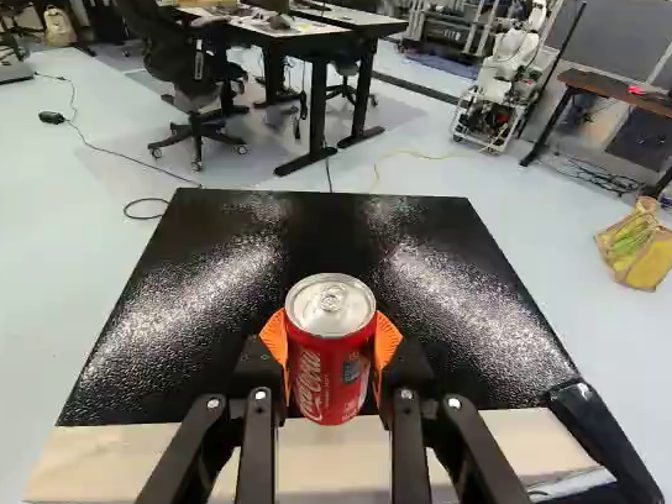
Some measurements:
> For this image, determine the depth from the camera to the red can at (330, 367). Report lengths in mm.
166 mm or so.
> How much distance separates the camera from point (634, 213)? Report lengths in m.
The depth is 1.718 m.
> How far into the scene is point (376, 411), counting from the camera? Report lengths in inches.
Roughly 9.6 in from the viewpoint.
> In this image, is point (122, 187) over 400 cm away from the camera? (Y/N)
N.
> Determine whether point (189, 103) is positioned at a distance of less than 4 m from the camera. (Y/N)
Y.
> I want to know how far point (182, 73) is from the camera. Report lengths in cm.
Maybe 167.6 cm.
